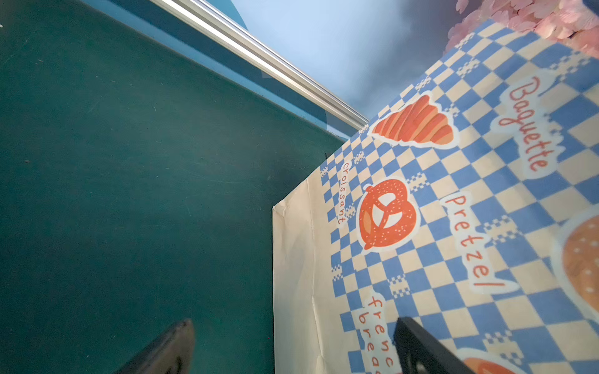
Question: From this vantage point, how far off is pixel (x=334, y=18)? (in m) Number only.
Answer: 0.386

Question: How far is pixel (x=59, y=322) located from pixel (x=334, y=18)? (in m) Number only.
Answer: 0.512

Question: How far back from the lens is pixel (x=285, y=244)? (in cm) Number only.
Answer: 25.8

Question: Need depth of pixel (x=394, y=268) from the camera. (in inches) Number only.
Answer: 5.4

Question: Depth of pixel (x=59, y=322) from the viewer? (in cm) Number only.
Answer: 14.3

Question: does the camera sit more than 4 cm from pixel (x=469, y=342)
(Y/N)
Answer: Y

